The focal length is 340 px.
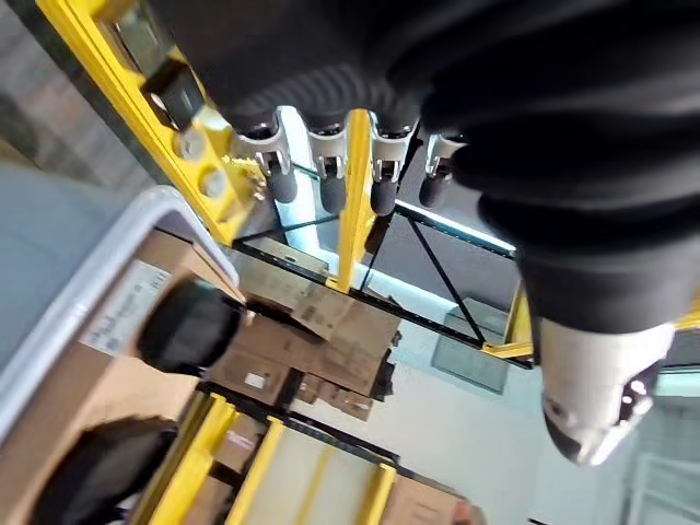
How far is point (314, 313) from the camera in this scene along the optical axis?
1.938 m

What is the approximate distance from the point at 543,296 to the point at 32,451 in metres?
0.579

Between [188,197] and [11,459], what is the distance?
75.9 cm

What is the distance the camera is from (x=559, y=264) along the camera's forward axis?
65mm

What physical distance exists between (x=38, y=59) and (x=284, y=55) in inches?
37.10

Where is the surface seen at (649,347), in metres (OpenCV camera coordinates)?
(0.063, 0.013, 0.074)

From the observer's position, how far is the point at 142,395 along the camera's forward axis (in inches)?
20.51

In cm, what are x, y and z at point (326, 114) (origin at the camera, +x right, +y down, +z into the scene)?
(-0.8, -4.5, 9.1)

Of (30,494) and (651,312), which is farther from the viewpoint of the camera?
(30,494)

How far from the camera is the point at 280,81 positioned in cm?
7.8

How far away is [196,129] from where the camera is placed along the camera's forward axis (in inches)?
32.74

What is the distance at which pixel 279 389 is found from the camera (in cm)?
216.5

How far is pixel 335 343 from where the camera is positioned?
2136 mm

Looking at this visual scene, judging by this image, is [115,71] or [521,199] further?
[115,71]

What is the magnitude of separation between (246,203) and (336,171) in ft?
4.025

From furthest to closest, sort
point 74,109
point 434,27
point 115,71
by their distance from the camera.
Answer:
point 74,109 → point 115,71 → point 434,27

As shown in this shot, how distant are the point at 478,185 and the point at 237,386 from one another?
2303 mm

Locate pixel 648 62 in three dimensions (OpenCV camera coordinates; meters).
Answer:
(0.036, -0.028, 0.042)

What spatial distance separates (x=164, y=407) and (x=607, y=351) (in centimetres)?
69.3

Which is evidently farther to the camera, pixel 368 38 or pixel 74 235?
pixel 74 235

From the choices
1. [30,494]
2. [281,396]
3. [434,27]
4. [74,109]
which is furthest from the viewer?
[281,396]

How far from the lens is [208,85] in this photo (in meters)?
0.078

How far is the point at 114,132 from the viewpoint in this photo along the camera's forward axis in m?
0.888
